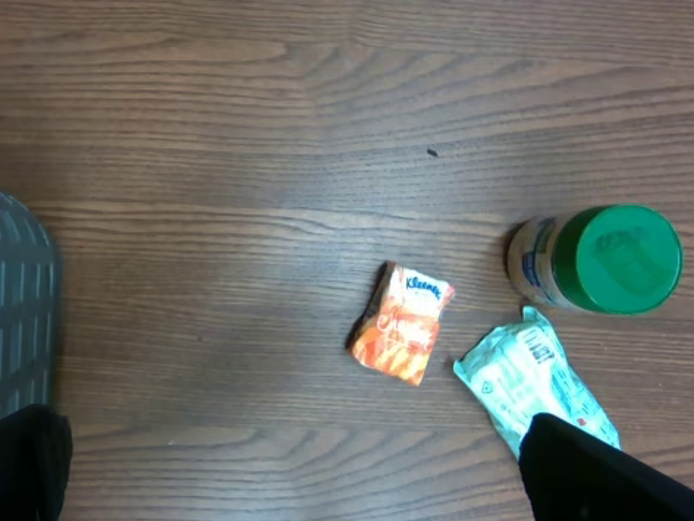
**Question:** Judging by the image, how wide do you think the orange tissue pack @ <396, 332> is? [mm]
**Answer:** 50mm

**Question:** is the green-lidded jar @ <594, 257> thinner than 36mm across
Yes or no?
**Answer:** no

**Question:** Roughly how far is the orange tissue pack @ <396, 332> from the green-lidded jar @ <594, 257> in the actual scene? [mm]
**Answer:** 127mm

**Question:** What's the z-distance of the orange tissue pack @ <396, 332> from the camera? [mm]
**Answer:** 326mm

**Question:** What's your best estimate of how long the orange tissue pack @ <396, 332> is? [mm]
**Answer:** 72mm

